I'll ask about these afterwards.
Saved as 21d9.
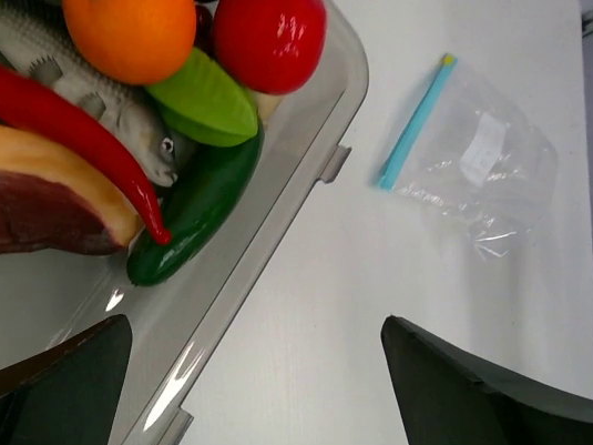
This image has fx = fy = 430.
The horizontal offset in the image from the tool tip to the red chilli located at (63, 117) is 0.12 m to the left.
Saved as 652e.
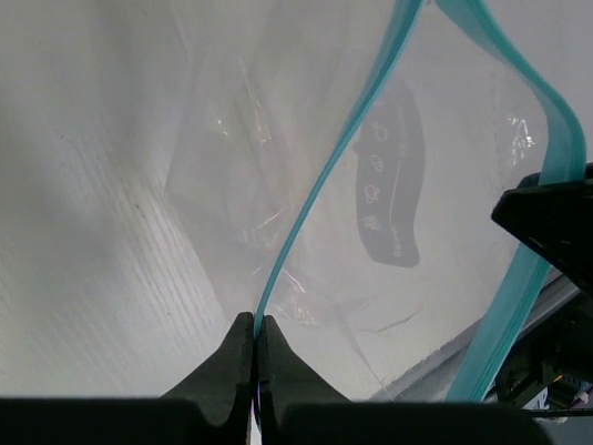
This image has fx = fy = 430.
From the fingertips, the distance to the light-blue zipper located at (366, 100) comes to 0.20 m.
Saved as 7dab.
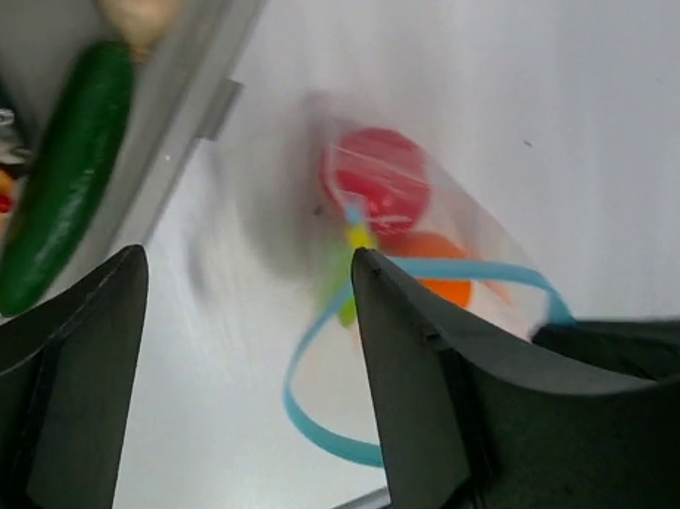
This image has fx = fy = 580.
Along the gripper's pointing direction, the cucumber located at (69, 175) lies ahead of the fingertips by 0.13 m.
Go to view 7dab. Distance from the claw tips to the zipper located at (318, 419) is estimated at 0.35 m.
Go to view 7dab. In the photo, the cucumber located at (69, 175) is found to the left of the gripper.
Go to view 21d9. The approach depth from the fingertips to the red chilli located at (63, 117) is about 0.15 m.
